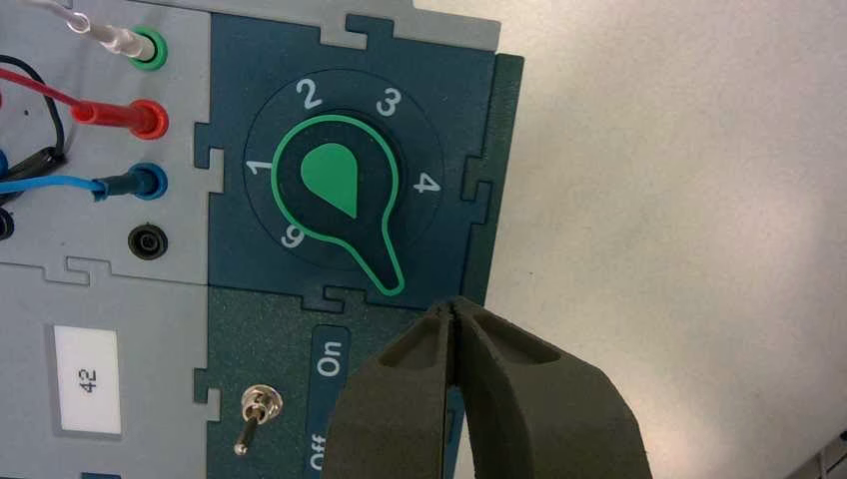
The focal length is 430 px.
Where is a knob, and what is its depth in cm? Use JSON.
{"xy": [338, 193], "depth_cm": 14.1}
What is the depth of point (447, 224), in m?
0.166
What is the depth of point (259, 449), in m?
0.189
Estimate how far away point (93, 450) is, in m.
0.187
